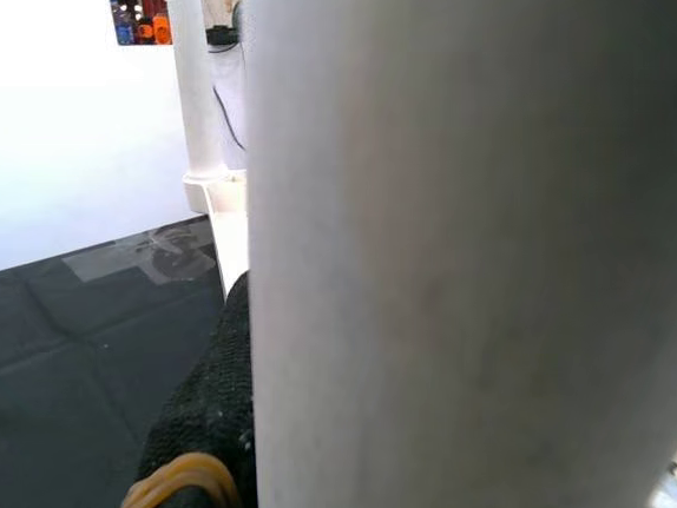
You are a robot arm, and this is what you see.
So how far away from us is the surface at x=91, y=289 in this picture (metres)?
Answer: 0.462 m
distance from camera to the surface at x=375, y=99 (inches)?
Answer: 1.8 in
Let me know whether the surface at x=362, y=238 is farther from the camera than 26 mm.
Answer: Yes
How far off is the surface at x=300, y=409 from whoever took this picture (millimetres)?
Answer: 61 mm
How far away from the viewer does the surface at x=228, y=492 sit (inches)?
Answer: 2.6 in
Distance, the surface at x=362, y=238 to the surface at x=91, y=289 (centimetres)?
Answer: 48.0 cm
